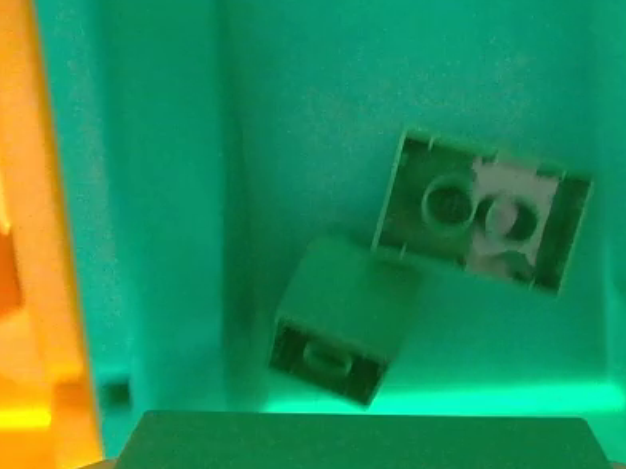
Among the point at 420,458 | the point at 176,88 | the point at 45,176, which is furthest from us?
the point at 176,88

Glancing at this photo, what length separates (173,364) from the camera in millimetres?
122

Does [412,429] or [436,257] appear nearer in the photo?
[412,429]

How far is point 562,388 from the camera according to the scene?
0.556 ft

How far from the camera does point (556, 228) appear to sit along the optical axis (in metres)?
0.15

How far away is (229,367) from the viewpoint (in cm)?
15.3

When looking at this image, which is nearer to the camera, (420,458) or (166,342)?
(420,458)

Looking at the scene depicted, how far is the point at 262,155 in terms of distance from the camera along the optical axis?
17.9 centimetres

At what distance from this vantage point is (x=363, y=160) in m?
0.17

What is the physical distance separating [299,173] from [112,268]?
0.08 meters

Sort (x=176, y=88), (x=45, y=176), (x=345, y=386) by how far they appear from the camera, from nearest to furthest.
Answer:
(x=45, y=176), (x=176, y=88), (x=345, y=386)

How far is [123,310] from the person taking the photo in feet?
0.36

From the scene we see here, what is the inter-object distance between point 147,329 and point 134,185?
26mm

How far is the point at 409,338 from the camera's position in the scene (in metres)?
0.18

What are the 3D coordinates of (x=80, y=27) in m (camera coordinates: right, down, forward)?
(-0.037, -0.033, 0.106)

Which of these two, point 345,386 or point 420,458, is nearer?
point 420,458

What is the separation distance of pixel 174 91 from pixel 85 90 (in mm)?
31

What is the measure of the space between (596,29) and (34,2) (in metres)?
0.13

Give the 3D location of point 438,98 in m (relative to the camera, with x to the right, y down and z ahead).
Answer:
(0.034, -0.036, 0.167)

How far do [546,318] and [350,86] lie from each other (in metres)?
0.08

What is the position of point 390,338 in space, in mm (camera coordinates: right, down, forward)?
(19, 26, 151)

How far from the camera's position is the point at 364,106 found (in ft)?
0.56
